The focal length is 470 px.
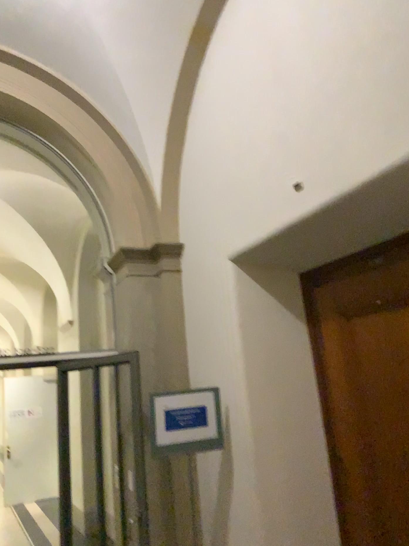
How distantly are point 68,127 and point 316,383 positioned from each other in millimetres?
2941

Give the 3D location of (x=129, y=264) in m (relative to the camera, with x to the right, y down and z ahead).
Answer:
(-0.65, -0.07, 4.08)

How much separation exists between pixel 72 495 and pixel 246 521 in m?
1.45

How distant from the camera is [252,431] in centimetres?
304

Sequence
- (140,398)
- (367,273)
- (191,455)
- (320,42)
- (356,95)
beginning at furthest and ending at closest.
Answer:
(140,398) → (191,455) → (367,273) → (320,42) → (356,95)

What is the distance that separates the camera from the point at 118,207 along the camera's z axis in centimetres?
413

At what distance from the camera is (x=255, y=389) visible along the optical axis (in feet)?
10.2

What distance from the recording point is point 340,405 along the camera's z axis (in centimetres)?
302

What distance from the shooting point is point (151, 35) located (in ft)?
11.5

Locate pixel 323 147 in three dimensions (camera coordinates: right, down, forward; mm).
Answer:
(636, -669, 2493)

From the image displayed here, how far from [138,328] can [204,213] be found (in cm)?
114

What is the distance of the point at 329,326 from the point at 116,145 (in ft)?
8.02

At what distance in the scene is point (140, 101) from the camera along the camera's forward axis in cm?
382

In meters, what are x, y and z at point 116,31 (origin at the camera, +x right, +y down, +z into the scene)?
(-0.65, -1.80, 3.45)

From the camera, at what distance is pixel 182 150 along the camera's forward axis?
4057mm

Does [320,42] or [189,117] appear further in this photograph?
[189,117]

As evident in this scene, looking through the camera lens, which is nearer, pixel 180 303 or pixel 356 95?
pixel 356 95

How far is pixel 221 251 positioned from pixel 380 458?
168cm

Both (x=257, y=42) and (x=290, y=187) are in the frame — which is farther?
(x=257, y=42)

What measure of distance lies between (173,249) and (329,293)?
1.42 meters

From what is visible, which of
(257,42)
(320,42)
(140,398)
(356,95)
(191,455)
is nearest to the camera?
(356,95)

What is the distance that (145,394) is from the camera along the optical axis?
3.92 m

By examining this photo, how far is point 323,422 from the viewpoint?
315cm
